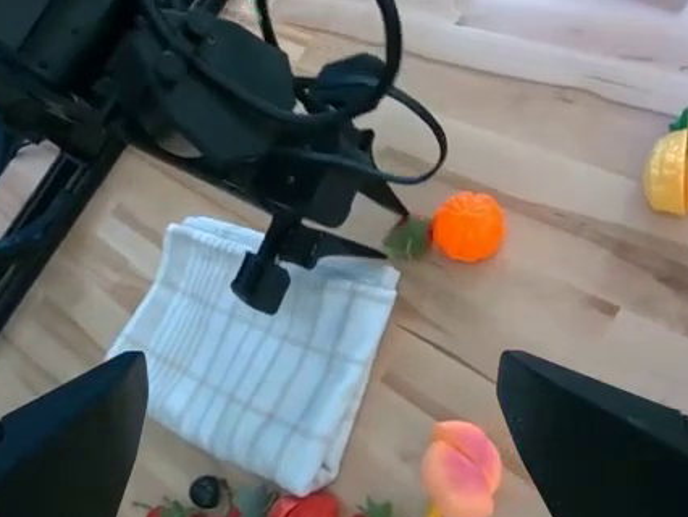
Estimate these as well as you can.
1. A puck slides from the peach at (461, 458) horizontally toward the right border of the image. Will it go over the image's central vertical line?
no
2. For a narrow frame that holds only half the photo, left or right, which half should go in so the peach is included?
right
